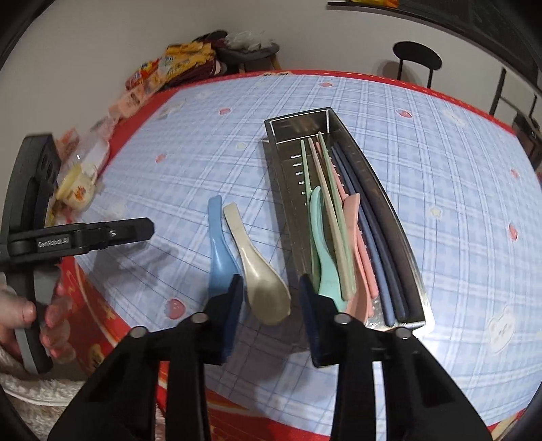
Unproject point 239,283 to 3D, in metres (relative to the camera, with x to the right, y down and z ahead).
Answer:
(-0.016, 0.031, 0.109)

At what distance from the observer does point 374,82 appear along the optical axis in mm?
345

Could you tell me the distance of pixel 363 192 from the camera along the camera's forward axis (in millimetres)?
208

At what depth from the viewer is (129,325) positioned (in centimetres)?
20.1

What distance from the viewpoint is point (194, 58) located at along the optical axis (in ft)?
2.22

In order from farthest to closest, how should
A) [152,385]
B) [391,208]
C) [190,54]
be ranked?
[190,54], [391,208], [152,385]

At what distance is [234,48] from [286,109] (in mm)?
817

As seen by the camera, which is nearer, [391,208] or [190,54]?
[391,208]

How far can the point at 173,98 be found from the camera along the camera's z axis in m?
0.53

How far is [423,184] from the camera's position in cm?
20.5

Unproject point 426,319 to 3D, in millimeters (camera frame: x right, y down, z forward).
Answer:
(116, 70, 110)

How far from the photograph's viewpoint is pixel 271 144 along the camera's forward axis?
23.3 cm

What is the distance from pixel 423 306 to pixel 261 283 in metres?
0.14

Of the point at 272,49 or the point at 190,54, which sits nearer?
the point at 190,54

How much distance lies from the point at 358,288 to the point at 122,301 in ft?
0.94

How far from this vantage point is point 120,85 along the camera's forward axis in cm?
56.8

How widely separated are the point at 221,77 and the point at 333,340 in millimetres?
706

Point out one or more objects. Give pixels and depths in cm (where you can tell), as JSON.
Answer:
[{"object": "cream spoon", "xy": [261, 271], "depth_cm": 19.1}, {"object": "checked tablecloth", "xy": [457, 210]}, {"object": "steel tray", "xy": [399, 232], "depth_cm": 14.9}, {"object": "blue spoon", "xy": [218, 251], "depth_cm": 20.9}]
